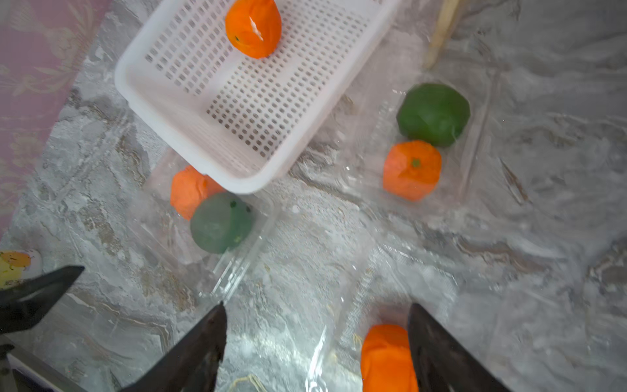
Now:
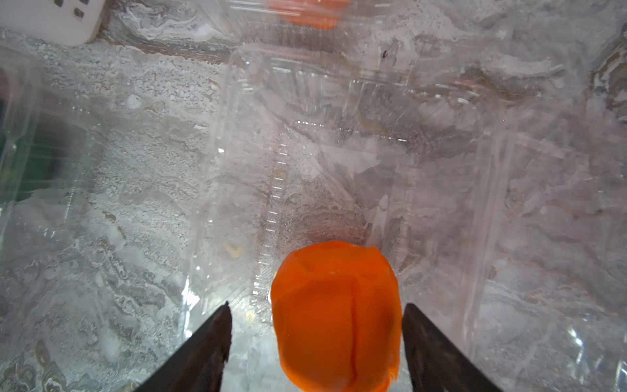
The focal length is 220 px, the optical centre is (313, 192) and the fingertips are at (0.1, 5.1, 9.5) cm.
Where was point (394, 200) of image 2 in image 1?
[440, 311]
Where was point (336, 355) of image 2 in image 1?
out of view
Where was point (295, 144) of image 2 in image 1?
[381, 257]
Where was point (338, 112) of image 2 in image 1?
[411, 246]
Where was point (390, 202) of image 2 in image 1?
[436, 311]
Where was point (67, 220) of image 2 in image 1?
[244, 262]
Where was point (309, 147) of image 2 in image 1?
[389, 262]
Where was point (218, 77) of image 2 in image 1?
[344, 207]
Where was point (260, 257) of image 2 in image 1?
[347, 321]
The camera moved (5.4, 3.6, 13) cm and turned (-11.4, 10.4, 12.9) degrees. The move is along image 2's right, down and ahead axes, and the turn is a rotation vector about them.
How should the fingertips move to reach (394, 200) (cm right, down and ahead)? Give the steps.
In image 1: (440, 311)
Lens distortion: small, but non-square pixels can throw off triangulation
Depth ≈ 15.5 cm
Right of the camera = (x − centre x) × depth ÷ focal length = (394 − 313) × 15.5 ÷ 220 = 5.7 cm
Down from the camera = (y − centre y) × depth ÷ focal length = (200 − 192) × 15.5 ÷ 220 = 0.6 cm
Offset = (right, down, depth) − fingertips = (5.7, 0.6, 15.5) − (0.1, 5.1, 9.5) = (5.6, -4.5, 6.0) cm
Between the fingers? no
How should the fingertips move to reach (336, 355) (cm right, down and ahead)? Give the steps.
In image 1: out of view, so can't triangulate
Depth ≈ 9.3 cm
Right of the camera ≈ 1.0 cm
Down from the camera ≈ 6.4 cm
Offset = (right, down, depth) − fingertips = (1.0, 6.4, 9.3) − (0.1, 5.1, 9.5) = (0.9, 1.3, -0.2) cm
Between the fingers? maybe
